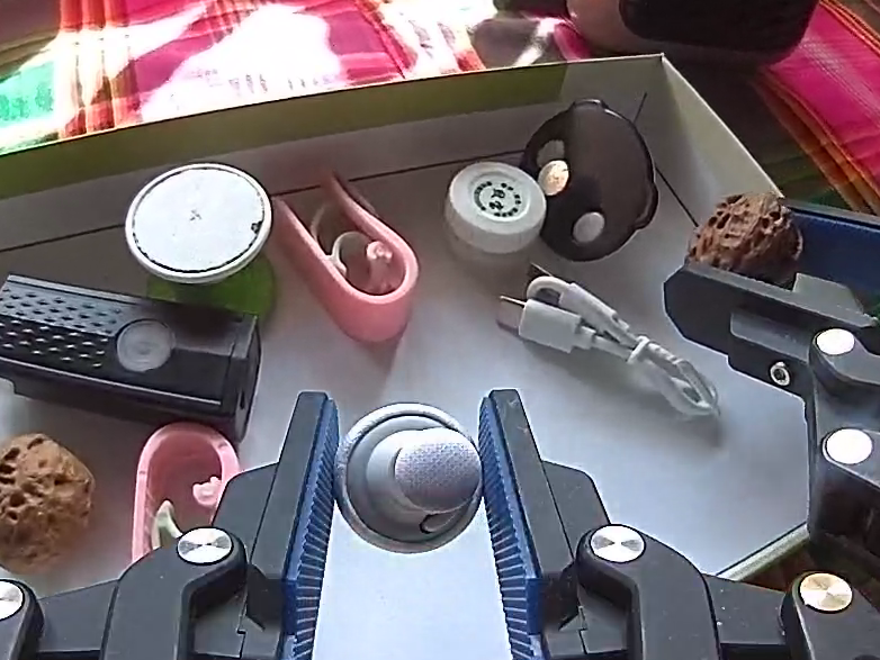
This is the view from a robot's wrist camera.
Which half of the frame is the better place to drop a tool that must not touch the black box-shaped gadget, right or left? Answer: Right
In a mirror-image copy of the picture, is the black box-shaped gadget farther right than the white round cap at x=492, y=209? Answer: Yes
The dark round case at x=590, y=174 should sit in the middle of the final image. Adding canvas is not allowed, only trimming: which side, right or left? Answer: Left
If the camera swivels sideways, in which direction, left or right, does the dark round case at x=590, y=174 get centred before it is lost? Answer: Right
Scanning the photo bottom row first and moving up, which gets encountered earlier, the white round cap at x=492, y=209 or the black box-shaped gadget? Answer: The black box-shaped gadget
